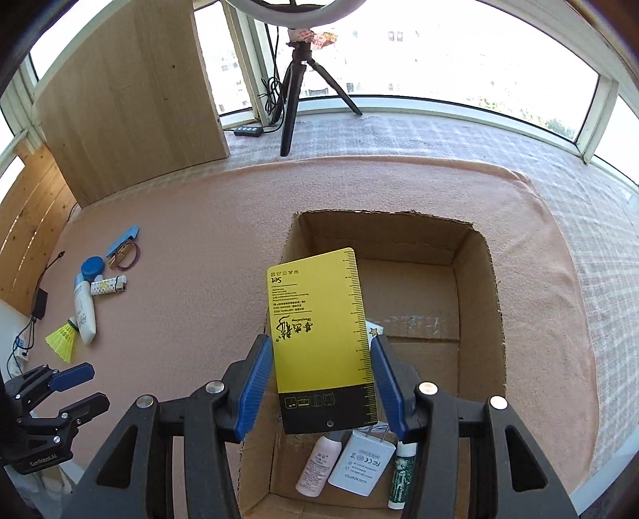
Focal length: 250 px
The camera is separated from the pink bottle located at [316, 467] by 145 millimeters.
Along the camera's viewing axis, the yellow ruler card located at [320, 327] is 123 millimeters out.
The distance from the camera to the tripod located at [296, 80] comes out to 287 millimeters.
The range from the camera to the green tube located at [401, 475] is 136 millimeters.
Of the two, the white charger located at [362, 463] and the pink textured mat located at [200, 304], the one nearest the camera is the white charger.
